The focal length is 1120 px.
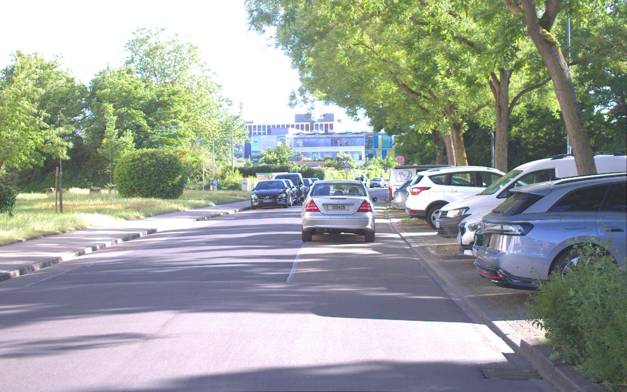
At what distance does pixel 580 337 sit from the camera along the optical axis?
356 inches

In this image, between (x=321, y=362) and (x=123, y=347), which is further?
(x=123, y=347)

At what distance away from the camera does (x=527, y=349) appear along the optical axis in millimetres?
10812

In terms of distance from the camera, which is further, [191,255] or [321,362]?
[191,255]

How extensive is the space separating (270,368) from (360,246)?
54.3 feet

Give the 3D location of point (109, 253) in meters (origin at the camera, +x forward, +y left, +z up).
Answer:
(25.75, 4.65, -1.39)

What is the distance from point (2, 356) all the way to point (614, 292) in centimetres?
545

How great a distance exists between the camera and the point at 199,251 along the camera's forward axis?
2460cm

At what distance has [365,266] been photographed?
66.7ft

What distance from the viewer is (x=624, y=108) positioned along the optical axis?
78.2 m

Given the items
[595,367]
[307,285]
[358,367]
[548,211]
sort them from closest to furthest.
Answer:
[595,367], [358,367], [548,211], [307,285]

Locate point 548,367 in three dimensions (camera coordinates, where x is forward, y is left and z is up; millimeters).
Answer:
(9317, -1977, -1451)

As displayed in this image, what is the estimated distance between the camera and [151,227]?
3648 centimetres

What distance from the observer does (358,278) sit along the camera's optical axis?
17947mm

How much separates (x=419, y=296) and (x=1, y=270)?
8180 mm

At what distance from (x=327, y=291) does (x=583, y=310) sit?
23.5 ft

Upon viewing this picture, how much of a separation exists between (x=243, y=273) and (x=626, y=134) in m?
57.8

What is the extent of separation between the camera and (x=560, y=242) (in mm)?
13046

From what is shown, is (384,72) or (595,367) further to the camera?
(384,72)

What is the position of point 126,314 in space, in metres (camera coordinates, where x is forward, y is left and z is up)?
(13.19, 2.18, -1.43)

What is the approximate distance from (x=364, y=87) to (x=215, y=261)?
28.9 meters

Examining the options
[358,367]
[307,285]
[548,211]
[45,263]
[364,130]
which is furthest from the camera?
[364,130]

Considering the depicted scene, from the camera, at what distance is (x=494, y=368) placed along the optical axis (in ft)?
32.1
